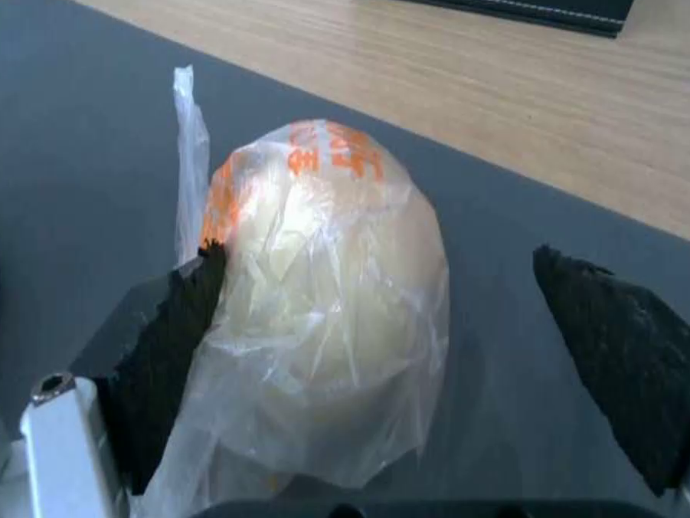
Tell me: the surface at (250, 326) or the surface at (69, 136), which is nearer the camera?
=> The surface at (250, 326).
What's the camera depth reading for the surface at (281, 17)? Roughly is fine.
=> 0.28 m.
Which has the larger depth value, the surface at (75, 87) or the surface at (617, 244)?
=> The surface at (75, 87).
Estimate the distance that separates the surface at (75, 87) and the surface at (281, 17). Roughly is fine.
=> 0.14 m.
